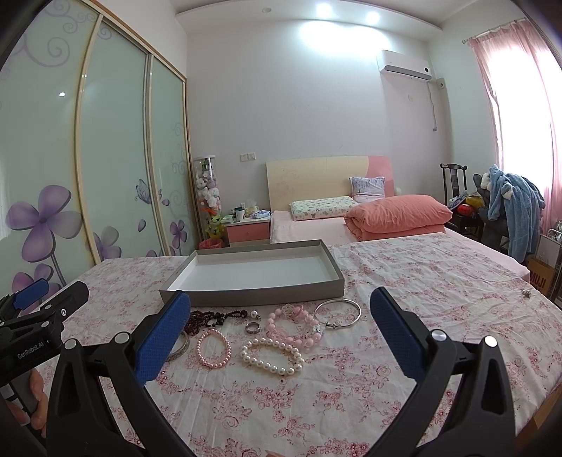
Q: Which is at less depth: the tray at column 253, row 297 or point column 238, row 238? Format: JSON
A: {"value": "tray at column 253, row 297"}
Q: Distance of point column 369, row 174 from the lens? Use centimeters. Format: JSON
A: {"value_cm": 229.3}
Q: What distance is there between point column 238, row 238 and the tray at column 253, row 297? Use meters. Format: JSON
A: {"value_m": 1.875}
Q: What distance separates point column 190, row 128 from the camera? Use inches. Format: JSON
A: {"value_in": 86.2}
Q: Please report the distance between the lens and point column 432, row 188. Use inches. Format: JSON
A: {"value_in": 95.6}
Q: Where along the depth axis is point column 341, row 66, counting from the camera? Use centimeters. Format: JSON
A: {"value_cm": 202.4}
